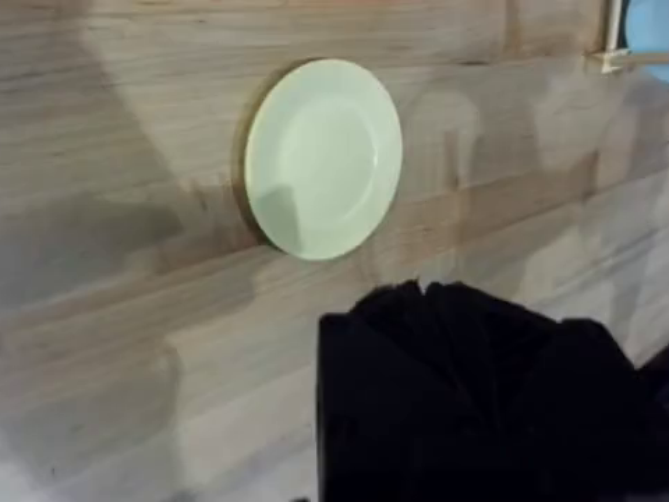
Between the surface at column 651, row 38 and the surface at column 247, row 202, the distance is 404 mm.
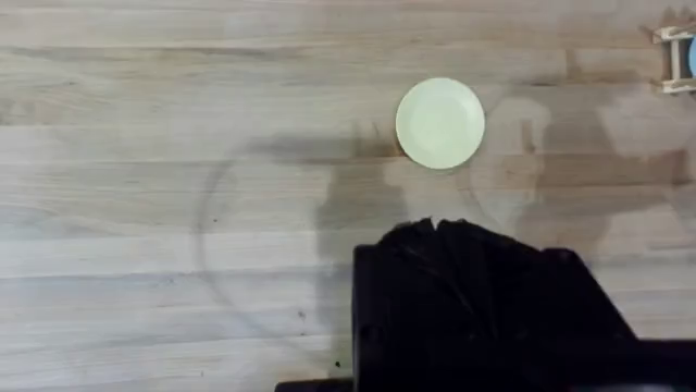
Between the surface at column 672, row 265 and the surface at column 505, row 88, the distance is 340 mm.
